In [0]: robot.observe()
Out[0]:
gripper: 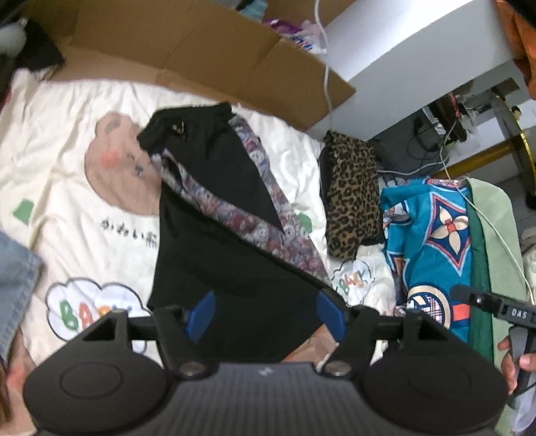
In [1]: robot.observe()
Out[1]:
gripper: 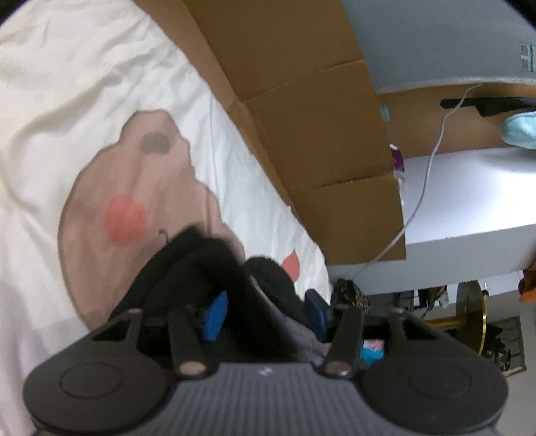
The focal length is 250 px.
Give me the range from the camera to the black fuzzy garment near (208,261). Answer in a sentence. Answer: The picture puts the black fuzzy garment near (208,261) at a depth of 0.16 m.
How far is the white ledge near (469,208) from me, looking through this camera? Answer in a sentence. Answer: The range from the camera to the white ledge near (469,208) is 0.46 m.
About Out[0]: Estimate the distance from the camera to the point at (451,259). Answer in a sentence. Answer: The distance between the lens and the point at (451,259) is 0.49 m.
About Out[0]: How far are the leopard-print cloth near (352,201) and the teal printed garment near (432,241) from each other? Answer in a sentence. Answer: As the crow flies, the leopard-print cloth near (352,201) to the teal printed garment near (432,241) is 0.25 m.
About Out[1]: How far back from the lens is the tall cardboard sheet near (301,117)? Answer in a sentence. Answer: The tall cardboard sheet near (301,117) lies at roughly 0.38 m from the camera.
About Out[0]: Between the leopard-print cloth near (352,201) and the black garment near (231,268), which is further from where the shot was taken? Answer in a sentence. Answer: Comparing the leopard-print cloth near (352,201) and the black garment near (231,268), the more distant object is the leopard-print cloth.
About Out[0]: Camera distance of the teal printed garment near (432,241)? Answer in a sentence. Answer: The distance between the lens and the teal printed garment near (432,241) is 0.54 m.
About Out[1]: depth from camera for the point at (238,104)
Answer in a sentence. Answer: The estimated depth of the point at (238,104) from the camera is 0.36 m.
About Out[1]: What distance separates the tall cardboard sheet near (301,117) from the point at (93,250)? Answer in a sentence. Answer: The distance from the tall cardboard sheet near (301,117) to the point at (93,250) is 0.36 m.
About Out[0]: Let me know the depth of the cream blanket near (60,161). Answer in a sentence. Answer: The cream blanket near (60,161) has a depth from the camera of 0.28 m.
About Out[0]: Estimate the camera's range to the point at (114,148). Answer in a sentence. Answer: The distance from the camera to the point at (114,148) is 0.35 m.
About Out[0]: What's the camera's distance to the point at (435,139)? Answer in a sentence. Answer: Looking through the camera, the point at (435,139) is about 0.77 m away.
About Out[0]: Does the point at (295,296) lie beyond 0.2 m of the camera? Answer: Yes
